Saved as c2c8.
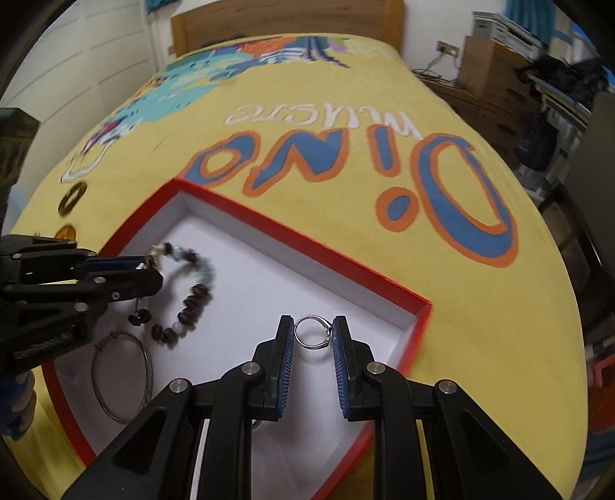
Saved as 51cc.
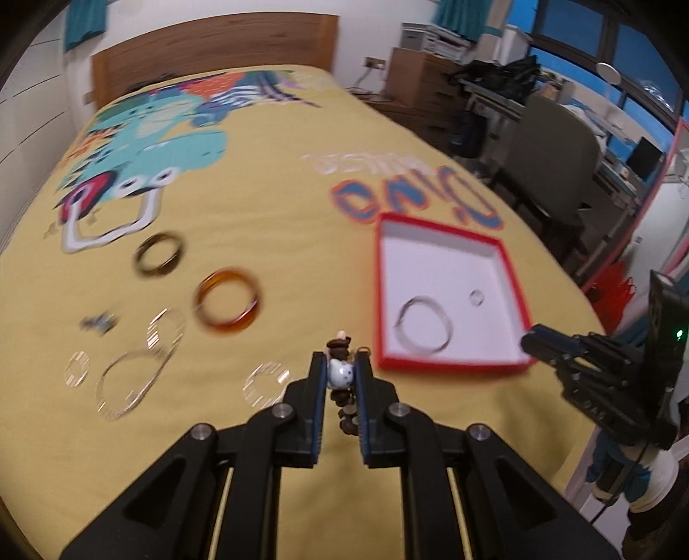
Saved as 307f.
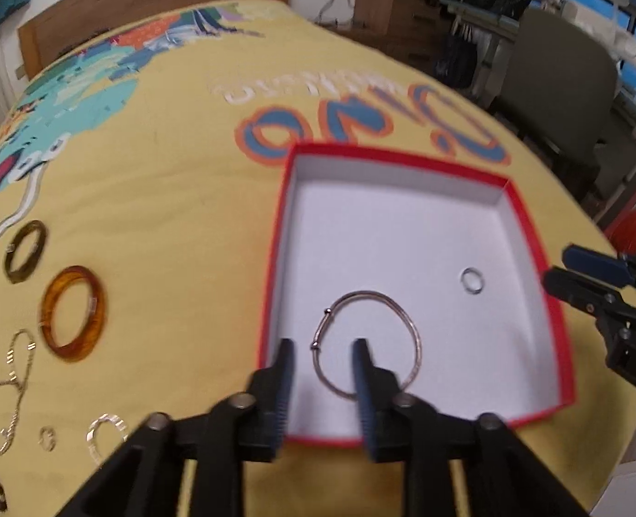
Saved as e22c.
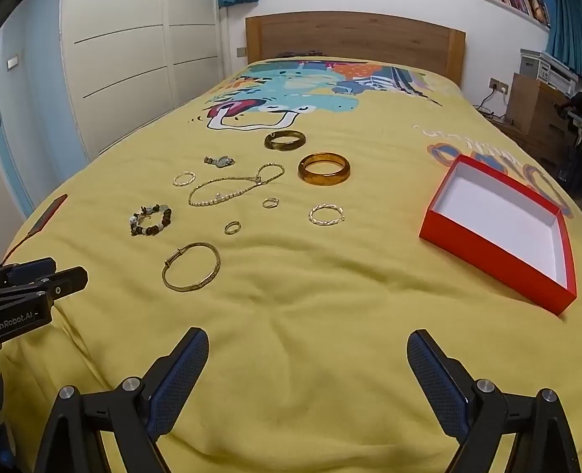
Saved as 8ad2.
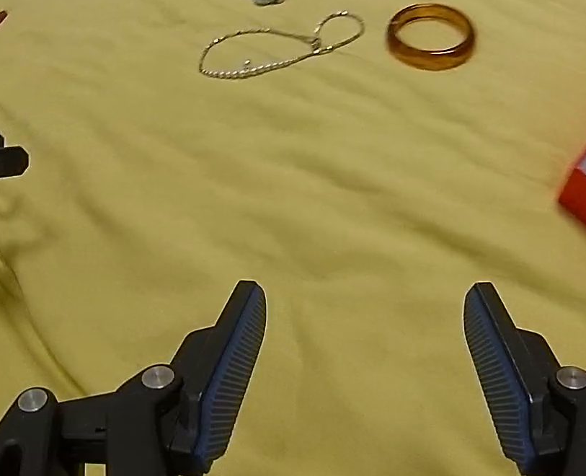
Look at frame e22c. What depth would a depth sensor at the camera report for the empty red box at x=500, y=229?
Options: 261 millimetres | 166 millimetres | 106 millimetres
261 millimetres
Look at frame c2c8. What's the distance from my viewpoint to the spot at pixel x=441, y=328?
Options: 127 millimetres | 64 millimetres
127 millimetres
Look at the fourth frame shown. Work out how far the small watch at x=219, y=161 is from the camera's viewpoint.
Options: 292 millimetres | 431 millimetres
431 millimetres
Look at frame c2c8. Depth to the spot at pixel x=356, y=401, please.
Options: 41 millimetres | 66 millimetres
66 millimetres
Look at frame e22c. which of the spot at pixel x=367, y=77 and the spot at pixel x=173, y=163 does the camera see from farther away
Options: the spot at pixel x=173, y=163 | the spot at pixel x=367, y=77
the spot at pixel x=367, y=77
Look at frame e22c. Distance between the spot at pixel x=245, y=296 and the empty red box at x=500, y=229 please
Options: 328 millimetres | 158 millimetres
328 millimetres
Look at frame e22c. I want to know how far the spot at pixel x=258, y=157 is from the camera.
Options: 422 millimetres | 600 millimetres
422 millimetres
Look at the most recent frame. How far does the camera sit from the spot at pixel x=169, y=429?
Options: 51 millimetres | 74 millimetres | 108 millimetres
74 millimetres
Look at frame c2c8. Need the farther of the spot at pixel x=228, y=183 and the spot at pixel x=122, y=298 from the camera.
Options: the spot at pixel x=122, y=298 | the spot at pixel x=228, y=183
the spot at pixel x=228, y=183
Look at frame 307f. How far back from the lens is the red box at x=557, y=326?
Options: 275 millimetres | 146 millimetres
146 millimetres
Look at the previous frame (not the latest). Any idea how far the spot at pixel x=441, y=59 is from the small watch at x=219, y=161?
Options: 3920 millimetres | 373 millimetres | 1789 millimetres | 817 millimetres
1789 millimetres
